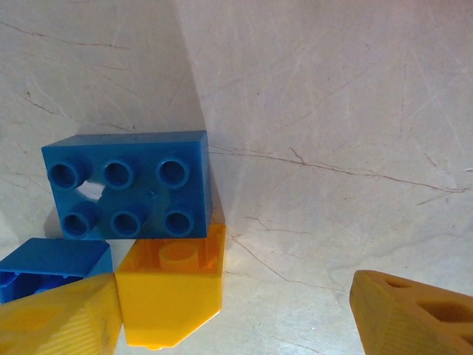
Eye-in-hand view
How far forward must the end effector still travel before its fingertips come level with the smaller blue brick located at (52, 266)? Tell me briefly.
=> That'd be 0.6 centimetres.
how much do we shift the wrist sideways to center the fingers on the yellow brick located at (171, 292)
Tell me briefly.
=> I'd say 1.9 centimetres to the left.
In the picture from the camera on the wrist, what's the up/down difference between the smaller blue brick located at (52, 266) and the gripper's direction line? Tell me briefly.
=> 0.3 centimetres up in the tool frame.
